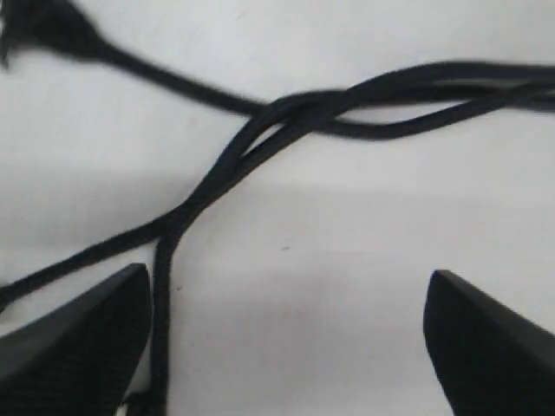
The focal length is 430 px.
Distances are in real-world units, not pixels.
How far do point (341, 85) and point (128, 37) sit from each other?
3.01 inches

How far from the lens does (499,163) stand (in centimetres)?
18.3

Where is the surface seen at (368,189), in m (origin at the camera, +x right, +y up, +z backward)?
(0.037, 0.001, -0.172)

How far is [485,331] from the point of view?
3.51 inches

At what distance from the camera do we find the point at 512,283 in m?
0.196

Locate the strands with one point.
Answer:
(295,107)

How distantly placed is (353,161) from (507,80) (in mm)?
73

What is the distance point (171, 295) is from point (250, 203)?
0.150 feet

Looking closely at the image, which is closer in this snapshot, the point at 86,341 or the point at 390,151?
the point at 86,341

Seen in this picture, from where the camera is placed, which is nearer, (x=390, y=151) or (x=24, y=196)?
(x=24, y=196)

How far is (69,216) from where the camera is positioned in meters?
0.150

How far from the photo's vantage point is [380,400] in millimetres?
192

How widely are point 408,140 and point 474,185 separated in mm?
38

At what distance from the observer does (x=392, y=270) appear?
0.597ft

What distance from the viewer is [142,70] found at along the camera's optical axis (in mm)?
146

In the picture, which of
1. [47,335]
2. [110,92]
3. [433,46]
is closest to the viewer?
[47,335]

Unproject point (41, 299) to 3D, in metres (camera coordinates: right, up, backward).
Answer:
(-0.083, -0.038, -0.153)

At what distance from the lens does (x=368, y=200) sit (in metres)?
0.173
